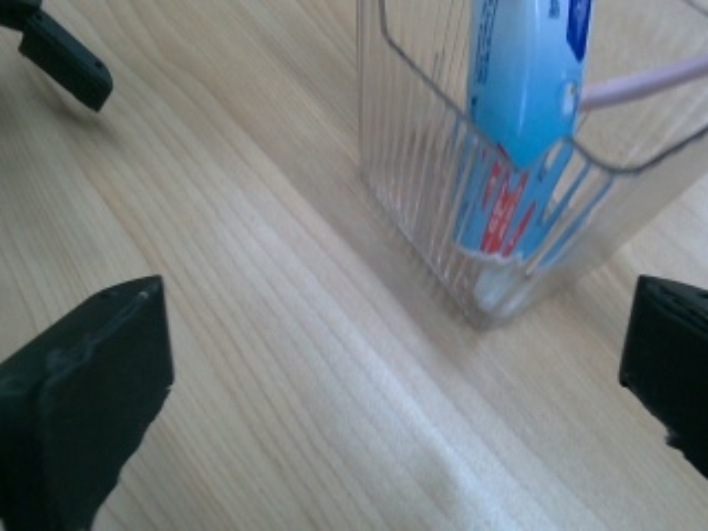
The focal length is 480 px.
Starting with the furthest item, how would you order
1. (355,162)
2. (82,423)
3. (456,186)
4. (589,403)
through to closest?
(355,162), (589,403), (456,186), (82,423)

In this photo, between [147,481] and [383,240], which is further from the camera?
[383,240]

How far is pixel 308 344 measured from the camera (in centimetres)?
19.1

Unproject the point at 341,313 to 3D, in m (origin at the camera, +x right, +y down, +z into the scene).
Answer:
(-0.005, 0.020, 0.198)

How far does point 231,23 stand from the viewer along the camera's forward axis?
0.937ft

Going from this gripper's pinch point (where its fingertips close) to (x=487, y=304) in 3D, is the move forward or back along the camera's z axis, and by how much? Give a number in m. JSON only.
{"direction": "forward", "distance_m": 0.071}

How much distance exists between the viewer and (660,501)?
167 mm

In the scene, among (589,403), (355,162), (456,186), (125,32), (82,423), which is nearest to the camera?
(82,423)

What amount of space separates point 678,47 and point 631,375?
0.290m

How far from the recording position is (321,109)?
0.830 ft

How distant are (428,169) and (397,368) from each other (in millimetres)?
77

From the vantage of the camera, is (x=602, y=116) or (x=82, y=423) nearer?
(x=82, y=423)

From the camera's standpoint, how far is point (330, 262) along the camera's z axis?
0.209 meters

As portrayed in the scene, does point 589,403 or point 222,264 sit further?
point 222,264

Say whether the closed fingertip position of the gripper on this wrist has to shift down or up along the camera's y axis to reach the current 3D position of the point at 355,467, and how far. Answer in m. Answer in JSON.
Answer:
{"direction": "down", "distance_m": 0.065}

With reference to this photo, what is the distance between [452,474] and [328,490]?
0.044 metres

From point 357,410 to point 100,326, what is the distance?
124 millimetres

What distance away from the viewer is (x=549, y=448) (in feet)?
0.573

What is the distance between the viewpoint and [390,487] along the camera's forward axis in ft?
0.548

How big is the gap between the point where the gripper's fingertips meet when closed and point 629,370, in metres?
0.050

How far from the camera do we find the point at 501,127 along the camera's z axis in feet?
0.525

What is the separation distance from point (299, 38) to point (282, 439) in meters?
0.223

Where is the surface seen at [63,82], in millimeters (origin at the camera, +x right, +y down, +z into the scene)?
(-137, -86, 224)

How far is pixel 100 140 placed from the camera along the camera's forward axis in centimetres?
23.9

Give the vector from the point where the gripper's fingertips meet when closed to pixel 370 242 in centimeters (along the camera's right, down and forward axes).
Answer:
(-0.1, -1.7, 10.2)

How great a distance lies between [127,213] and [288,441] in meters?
0.126

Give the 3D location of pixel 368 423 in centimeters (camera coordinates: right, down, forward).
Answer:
(0.5, 5.8, 17.7)
